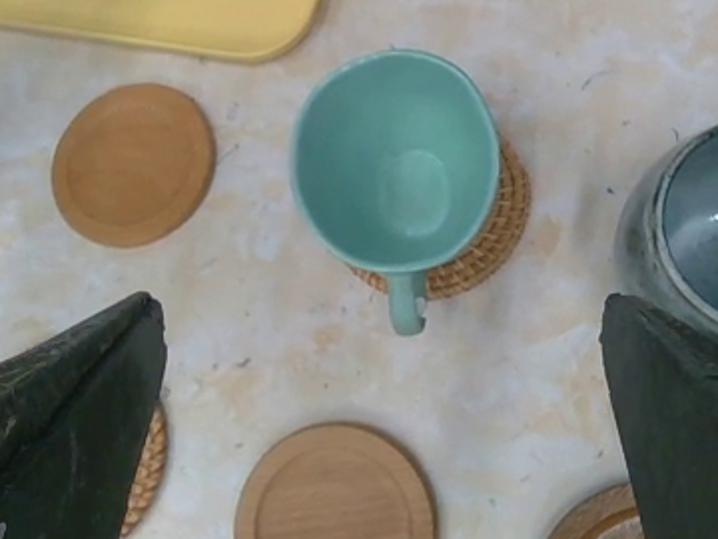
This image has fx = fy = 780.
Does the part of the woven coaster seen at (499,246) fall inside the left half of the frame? no
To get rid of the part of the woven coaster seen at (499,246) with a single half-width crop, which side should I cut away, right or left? right
